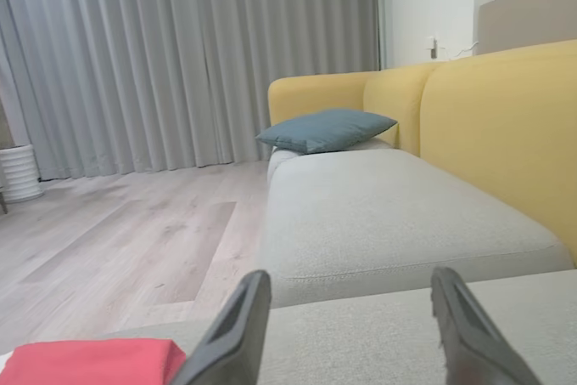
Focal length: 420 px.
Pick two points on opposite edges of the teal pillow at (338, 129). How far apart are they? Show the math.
True span ≈ 63.3 cm
Edge pixels: (258, 139), (396, 122)
Apparent span = √((396 − 258)² + (139 − 122)²) = 139 px
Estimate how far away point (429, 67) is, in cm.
167.3
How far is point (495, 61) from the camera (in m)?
1.113
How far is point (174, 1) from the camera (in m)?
3.177
